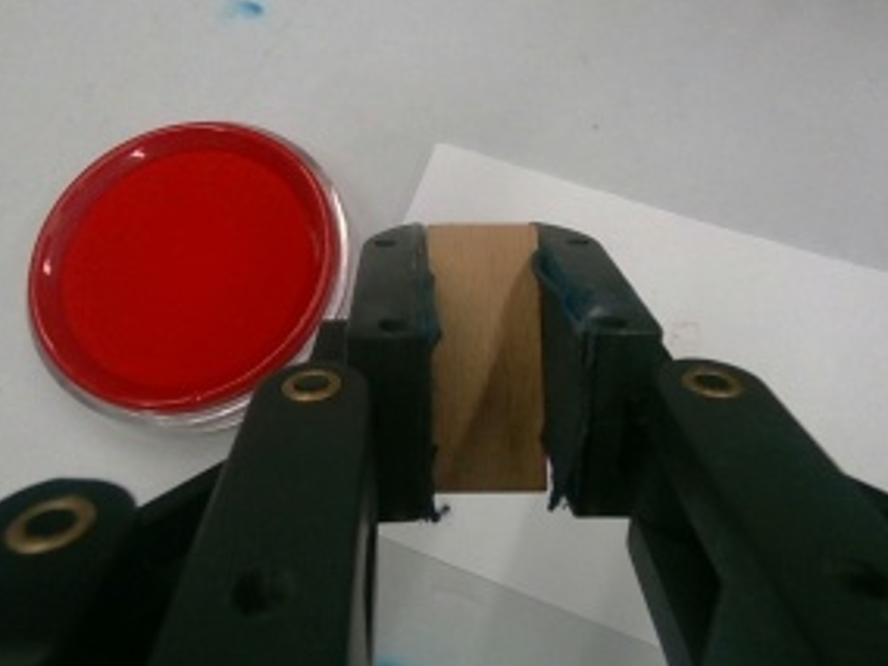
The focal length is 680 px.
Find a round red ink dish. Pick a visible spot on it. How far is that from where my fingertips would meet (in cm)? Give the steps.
Where the fingertips would meet: pixel (471, 299), depth: about 10.8 cm
Round red ink dish: pixel (189, 273), depth: about 16.3 cm
Forward = object depth - fingertip depth = 16.3 - 10.8 = 5.5 cm
Right of the fingertips: about -6.5 cm
Down from the fingertips: about -0.9 cm
Total distance = sqrt(forward^2 + right^2 + down^2) = sqrt(5.5^2 + (-6.5)^2 + (-0.9)^2) = 8.6 cm
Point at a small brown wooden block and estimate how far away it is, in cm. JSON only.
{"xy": [486, 364], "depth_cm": 9.8}
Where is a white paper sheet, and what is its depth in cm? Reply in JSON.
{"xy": [780, 361], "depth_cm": 15.9}
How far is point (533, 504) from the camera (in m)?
0.15
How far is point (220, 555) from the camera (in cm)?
5.4
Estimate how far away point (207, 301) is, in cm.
16.1
